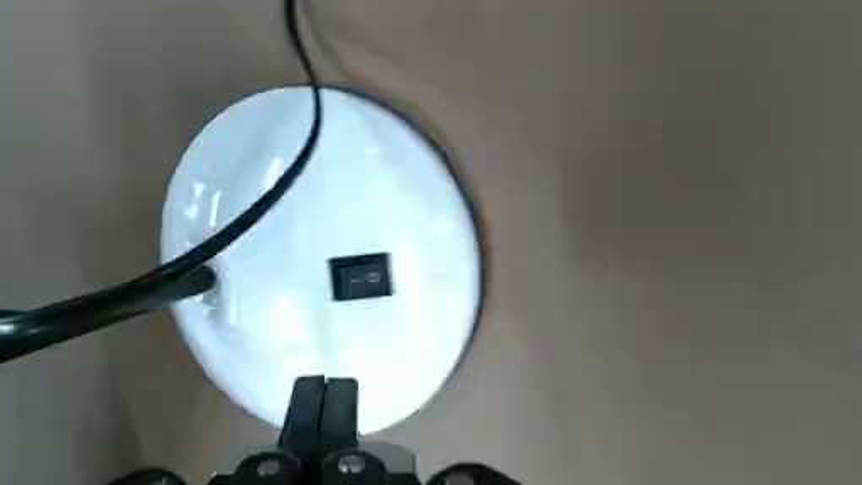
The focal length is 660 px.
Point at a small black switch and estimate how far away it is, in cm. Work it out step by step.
Position in the image: (359, 276)
Endpoints: (357, 255), (362, 297)
Size in pixels = √((362 - 357)² + (297 - 255)²) = 42 px
Actual size ≈ 1.6 cm
Depth = focal length · actual size / size in pixels = 660 · 1.6 / 42 = 25.1 cm
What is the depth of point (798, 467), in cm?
20.0
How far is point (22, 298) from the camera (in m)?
0.347
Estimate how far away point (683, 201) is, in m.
0.208
